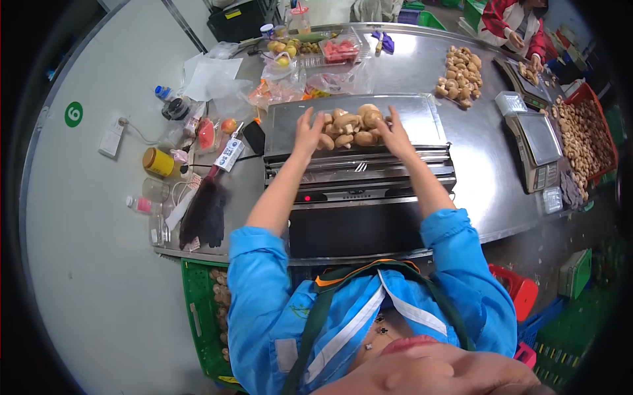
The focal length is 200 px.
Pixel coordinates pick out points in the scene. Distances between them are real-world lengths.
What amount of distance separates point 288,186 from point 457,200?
52.1 cm

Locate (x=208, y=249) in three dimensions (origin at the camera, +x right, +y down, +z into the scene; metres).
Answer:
(-0.433, 0.220, 0.652)

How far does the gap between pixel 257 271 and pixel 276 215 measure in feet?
0.382

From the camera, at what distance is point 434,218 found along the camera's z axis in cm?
34.0

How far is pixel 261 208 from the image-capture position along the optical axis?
1.190 feet

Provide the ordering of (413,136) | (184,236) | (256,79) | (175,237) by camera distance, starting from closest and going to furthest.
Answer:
(413,136), (184,236), (175,237), (256,79)

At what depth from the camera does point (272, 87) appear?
70.1 cm

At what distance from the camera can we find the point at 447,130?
25.79 inches

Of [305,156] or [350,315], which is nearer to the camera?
[350,315]

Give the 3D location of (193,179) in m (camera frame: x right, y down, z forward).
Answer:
(-0.542, -0.048, 0.722)

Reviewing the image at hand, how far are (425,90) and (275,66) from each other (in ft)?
2.131

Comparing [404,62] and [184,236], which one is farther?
[404,62]

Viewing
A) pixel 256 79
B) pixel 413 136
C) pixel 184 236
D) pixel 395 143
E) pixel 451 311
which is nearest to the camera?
pixel 451 311

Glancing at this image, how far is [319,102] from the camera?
533mm

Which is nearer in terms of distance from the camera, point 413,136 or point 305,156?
point 305,156

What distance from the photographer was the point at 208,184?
61.0 centimetres

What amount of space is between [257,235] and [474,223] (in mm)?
622

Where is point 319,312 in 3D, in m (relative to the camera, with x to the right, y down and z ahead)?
(-0.005, 0.159, 0.233)

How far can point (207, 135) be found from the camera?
697mm

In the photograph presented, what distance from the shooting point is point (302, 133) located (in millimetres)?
410

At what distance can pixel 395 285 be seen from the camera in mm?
256

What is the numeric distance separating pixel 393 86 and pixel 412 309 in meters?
0.768

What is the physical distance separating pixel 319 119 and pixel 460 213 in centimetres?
33.9
